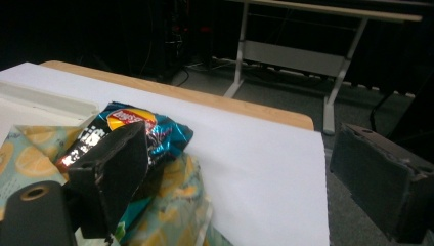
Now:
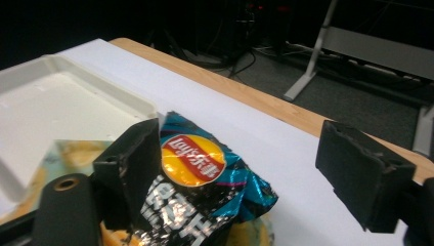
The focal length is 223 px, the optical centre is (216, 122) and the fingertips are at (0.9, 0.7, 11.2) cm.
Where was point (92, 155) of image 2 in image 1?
[49, 134]
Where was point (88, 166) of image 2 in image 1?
[48, 142]
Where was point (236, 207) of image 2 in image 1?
[167, 145]
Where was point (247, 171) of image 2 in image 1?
[172, 123]
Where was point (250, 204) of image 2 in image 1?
[177, 143]
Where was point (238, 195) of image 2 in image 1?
[167, 138]
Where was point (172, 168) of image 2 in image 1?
[116, 126]
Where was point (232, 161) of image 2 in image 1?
[162, 119]
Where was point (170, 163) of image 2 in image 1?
[115, 125]
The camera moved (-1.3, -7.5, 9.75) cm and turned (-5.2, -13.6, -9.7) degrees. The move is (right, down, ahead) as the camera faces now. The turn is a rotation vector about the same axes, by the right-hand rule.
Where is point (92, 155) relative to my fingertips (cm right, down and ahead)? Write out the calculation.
In image 1: (49, 134)
Lens distortion: small
Without the rotation = (49, 134) rotated by (5.2, 13.6, 9.7) degrees = (122, 93)
Shift in y = 93 - 155 = -62 px
Pixels from centre = 93 - 122 = -29 px
Depth = (focal length * move down - pixels from centre * move ahead) / shift = (223 * (-7.5) - (-29) * 9.75) / (-62) = (-1672.5 - (-282.75)) / (-62) = -1389.75 / (-62) = 22.4 cm
Right of the camera = (x - centre x) * depth / focal length = (92 - 216) * 22.4 / 223 = -12.5 cm
Down from the camera = (y - centre y) * depth / focal length = (155 - 122) * 22.4 / 223 = 3.3 cm
Offset = (right, down, depth) - fingertips = (-12.5, 3.3, 22.4) - (0.9, 0.7, 11.2) = (-13.4, 2.6, 11.2) cm
Between the fingers? no
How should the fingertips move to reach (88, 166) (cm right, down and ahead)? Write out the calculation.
In image 1: (48, 142)
Lens distortion: small
Without the rotation = (48, 142) rotated by (5.2, 13.6, 9.7) degrees = (120, 100)
Shift in y = 100 - 166 = -66 px
Pixels from centre = 100 - 122 = -22 px
Depth = (focal length * move down - pixels from centre * move ahead) / shift = (223 * (-7.5) - (-22) * 9.75) / (-66) = (-1672.5 - (-214.5)) / (-66) = -1458 / (-66) = 22.1 cm
Right of the camera = (x - centre x) * depth / focal length = (88 - 216) * 22.1 / 223 = -12.7 cm
Down from the camera = (y - centre y) * depth / focal length = (166 - 122) * 22.1 / 223 = 4.4 cm
Offset = (right, down, depth) - fingertips = (-12.7, 4.4, 22.1) - (0.9, 0.7, 11.2) = (-13.6, 3.7, 10.9) cm
Between the fingers? no
